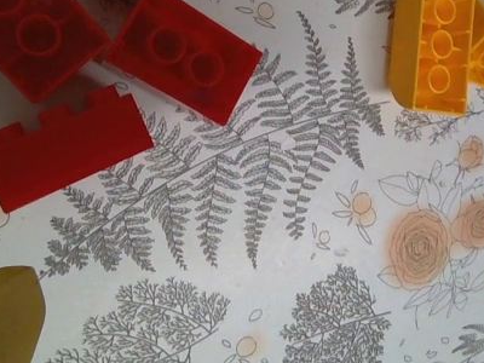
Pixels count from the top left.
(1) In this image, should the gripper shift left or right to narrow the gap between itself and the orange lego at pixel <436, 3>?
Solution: right
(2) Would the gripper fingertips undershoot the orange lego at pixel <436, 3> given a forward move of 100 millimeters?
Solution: yes
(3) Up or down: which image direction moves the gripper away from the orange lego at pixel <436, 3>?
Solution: down
